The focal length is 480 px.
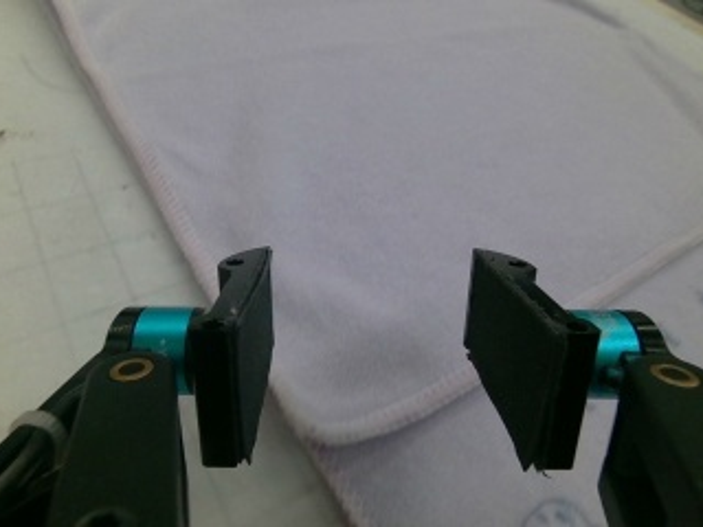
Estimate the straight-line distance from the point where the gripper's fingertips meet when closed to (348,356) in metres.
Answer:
0.037

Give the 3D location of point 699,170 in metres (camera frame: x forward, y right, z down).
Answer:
(0.261, 0.184, -0.049)

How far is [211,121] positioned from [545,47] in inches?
9.34

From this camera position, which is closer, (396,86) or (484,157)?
(484,157)

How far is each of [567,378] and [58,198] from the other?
0.161 meters

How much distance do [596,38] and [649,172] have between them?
0.152 m

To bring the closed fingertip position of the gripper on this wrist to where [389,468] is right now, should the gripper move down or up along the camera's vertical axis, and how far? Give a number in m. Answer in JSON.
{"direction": "down", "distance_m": 0.047}

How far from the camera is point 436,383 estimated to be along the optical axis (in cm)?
14.6

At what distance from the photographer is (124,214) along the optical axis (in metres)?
0.158

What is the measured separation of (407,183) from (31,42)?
0.590 feet

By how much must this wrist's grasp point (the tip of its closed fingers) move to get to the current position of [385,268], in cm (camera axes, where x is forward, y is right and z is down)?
(5.5, 0.8, -0.6)

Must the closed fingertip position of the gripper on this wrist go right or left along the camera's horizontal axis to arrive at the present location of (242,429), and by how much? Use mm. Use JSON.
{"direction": "left", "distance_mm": 20}

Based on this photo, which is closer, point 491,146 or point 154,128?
point 154,128

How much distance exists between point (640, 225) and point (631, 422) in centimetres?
18.0

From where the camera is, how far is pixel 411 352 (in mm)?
150

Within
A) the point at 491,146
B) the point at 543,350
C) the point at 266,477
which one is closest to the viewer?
the point at 543,350

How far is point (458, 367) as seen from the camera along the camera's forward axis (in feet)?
0.495

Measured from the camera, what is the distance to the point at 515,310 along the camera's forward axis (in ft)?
0.283

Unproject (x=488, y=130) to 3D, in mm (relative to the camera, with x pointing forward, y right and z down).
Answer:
(240, 68, -66)

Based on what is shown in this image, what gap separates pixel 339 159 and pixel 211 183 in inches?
2.17

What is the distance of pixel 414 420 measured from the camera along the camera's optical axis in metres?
0.136

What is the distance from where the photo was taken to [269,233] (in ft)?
0.549

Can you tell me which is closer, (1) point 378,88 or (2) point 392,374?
(2) point 392,374

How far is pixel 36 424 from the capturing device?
0.062 meters

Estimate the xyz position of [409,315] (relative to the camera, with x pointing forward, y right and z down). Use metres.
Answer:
(0.159, 0.019, 0.017)

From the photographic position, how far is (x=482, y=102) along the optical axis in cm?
25.6

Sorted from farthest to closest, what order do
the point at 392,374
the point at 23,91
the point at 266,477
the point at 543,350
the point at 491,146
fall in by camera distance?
1. the point at 491,146
2. the point at 23,91
3. the point at 392,374
4. the point at 266,477
5. the point at 543,350
